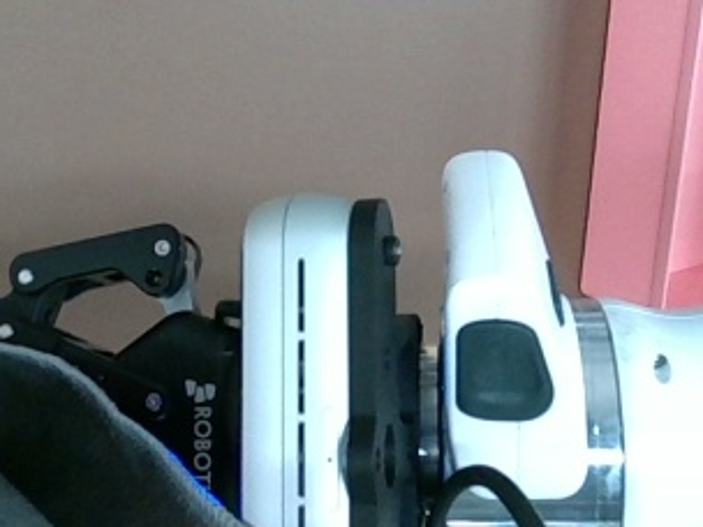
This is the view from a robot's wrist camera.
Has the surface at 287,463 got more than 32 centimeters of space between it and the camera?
Nope.

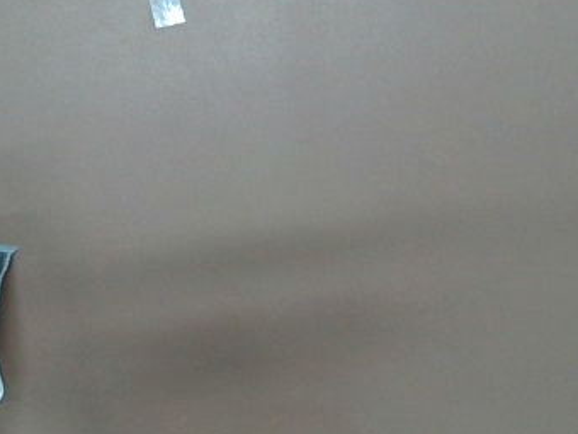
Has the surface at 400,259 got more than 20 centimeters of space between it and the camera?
Yep.

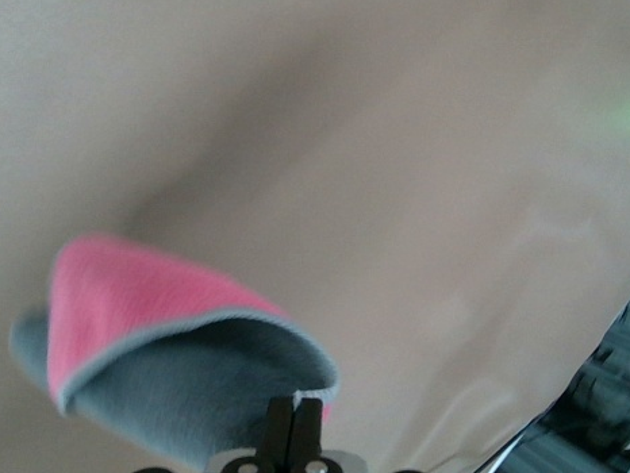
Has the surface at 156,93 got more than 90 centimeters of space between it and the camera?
Nope.

